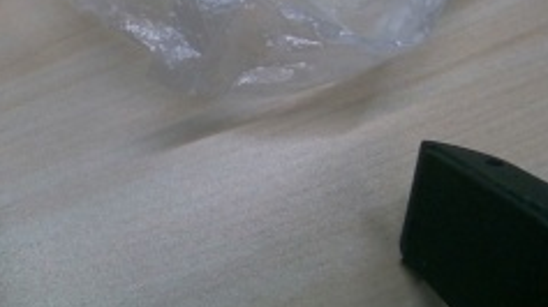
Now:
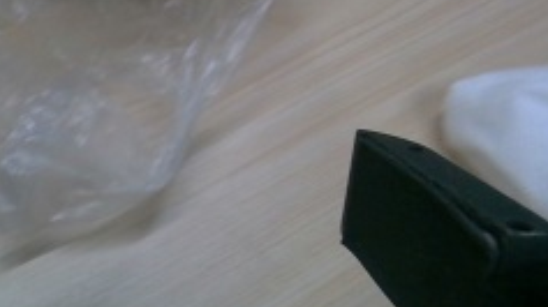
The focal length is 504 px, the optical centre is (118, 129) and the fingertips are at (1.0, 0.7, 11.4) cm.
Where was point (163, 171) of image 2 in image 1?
[413, 25]
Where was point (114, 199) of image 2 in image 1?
[330, 63]
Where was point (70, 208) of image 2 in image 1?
[266, 69]
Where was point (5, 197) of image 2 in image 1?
[185, 37]
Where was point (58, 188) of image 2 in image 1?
[260, 32]
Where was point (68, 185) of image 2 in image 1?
[274, 30]
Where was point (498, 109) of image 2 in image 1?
out of view
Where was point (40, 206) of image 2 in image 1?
[230, 58]
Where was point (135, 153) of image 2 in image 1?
out of view
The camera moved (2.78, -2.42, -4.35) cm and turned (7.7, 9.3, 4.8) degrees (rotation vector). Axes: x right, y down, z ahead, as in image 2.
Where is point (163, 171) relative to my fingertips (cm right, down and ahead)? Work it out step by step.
Match in image 1: (413, 25)
Lens distortion: small
With the camera's turn undone = (413, 25) rotated by (-7.7, -9.3, -4.8) degrees = (301, 80)
Parallax in x = 301 - 163 = 138 px
Pixels from centre = 301 - 118 = 183 px
Depth = (focal length * move right - pixels from centre * move ahead) / parallax = (504 * 2.78 - 183 * (-4.35)) / 138 = (1401.12 - (-796.05)) / 138 = 2197.17 / 138 = 15.9 cm
Right of the camera = (x - centre x) * depth / focal length = (163 - 118) * 15.9 / 504 = 1.4 cm
Down from the camera = (y - centre y) * depth / focal length = (171 - 129) * 15.9 / 504 = 1.3 cm
From the fingertips = (right, down, depth) - fingertips = (1.4, 1.3, 15.9) - (1.0, 0.7, 11.4) = (0.4, 0.6, 4.5) cm
Would the fingertips close on that exact spot? no
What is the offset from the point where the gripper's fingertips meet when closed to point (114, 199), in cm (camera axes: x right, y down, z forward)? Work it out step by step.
Match in image 1: (330, 63)
Lens distortion: small
With the camera's turn undone = (330, 63) rotated by (-7.7, -9.3, -4.8) degrees = (234, 120)
Parallax in x = 234 - 114 = 120 px
Pixels from centre = 234 - 118 = 116 px
Depth = (focal length * move right - pixels from centre * move ahead) / parallax = (504 * 2.78 - 116 * (-4.35)) / 120 = (1401.12 - (-504.6)) / 120 = 1905.72 / 120 = 15.9 cm
Right of the camera = (x - centre x) * depth / focal length = (114 - 118) * 15.9 / 504 = -0.1 cm
Down from the camera = (y - centre y) * depth / focal length = (199 - 129) * 15.9 / 504 = 2.2 cm
From the fingertips = (right, down, depth) - fingertips = (-0.1, 2.2, 15.9) - (1.0, 0.7, 11.4) = (-1.1, 1.5, 4.5) cm
Would the fingertips close on that exact spot? no
